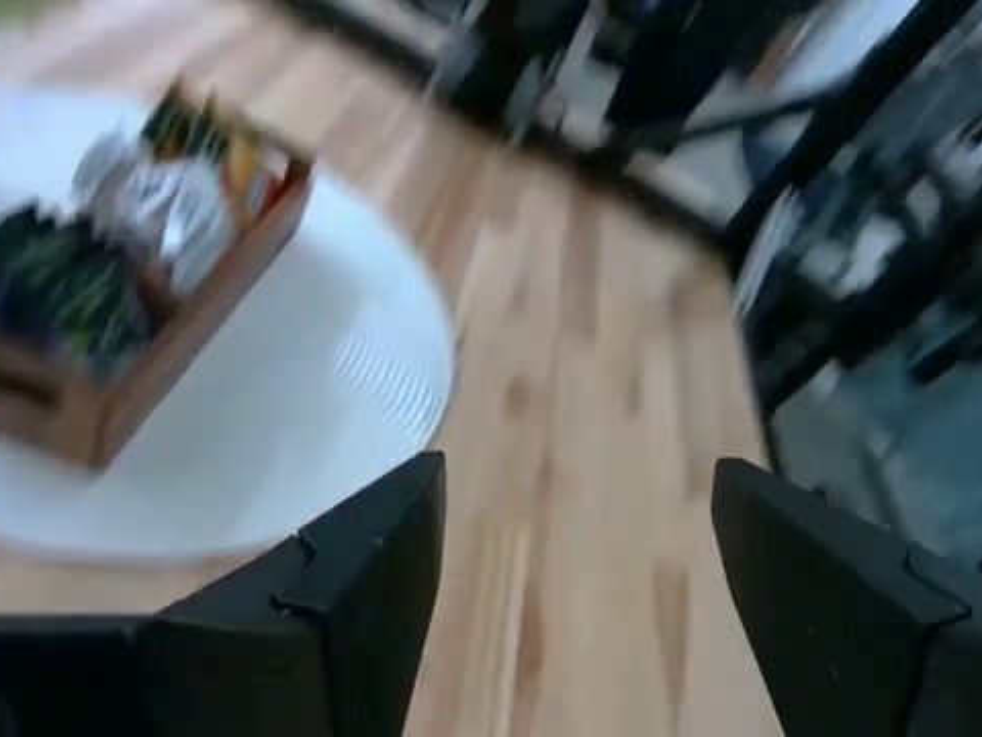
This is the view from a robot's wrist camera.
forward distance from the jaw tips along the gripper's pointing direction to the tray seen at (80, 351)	0.18 m
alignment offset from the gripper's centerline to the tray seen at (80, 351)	left: 0.21 m / down: 0.04 m
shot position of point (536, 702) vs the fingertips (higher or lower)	lower
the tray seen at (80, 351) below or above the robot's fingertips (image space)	above
